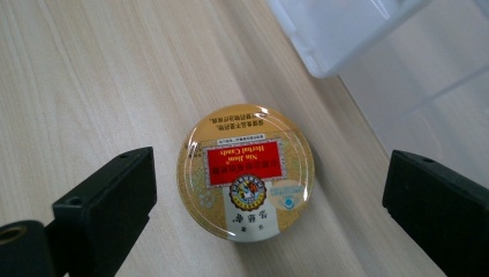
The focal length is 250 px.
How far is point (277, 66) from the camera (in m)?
0.163
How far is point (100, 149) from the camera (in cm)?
15.4
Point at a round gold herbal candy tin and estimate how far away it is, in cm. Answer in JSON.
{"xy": [245, 166], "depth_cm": 12.7}
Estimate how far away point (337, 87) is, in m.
0.160
